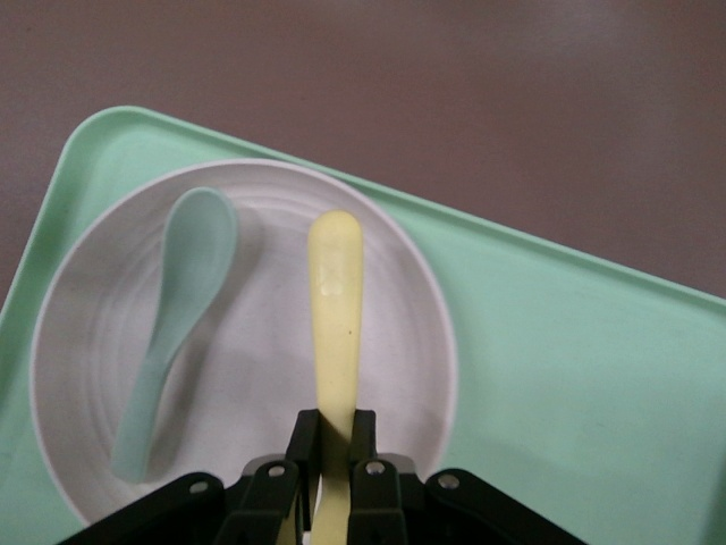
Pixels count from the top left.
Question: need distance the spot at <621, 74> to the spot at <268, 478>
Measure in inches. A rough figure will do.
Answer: 10

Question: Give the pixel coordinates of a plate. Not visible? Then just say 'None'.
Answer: <402, 340>

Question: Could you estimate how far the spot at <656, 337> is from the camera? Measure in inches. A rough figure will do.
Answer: 8

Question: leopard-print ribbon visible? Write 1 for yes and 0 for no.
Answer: 0

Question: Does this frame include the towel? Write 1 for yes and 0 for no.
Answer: 0

